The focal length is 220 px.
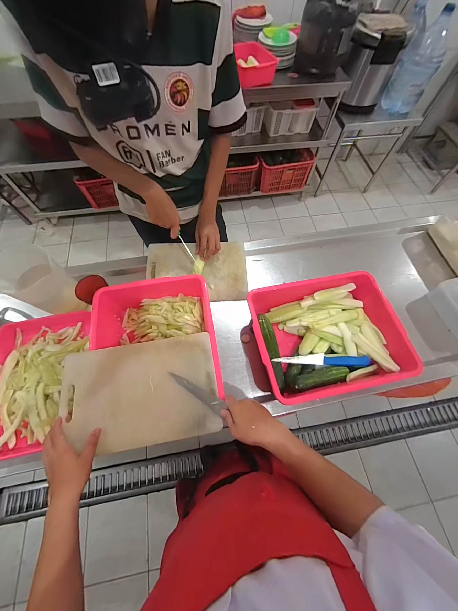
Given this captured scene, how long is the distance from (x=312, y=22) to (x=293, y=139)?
540mm

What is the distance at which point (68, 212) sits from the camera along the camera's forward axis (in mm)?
1949

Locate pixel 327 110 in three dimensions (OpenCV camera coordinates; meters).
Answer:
(0.659, -1.307, 1.503)

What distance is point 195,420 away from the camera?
497 millimetres

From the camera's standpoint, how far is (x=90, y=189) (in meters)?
1.67

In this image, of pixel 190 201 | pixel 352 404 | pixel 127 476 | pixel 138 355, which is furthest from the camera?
pixel 352 404

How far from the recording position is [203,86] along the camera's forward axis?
53.8 centimetres

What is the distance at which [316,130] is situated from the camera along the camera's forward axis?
1.61 metres

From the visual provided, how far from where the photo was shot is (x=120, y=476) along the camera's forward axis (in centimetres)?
126.9

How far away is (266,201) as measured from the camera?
2.14m

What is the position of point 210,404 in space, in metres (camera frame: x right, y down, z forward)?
(-0.043, 0.224, 0.510)

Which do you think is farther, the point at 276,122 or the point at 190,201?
the point at 276,122

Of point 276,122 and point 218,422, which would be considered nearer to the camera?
point 218,422

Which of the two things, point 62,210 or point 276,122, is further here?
point 62,210

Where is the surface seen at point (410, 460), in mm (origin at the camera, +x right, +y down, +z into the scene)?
(1083, 927, 1338)

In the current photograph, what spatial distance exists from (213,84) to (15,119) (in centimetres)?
177.8

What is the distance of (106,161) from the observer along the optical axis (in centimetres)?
62.5

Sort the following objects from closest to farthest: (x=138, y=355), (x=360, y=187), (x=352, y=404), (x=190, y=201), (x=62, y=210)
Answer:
(x=138, y=355) → (x=190, y=201) → (x=352, y=404) → (x=62, y=210) → (x=360, y=187)

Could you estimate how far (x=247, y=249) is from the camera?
2.811 feet

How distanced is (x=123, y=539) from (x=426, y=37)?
327.9cm

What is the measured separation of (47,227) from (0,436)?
75.34 inches

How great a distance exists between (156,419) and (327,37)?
1928 millimetres

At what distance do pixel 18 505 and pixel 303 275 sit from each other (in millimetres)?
1902
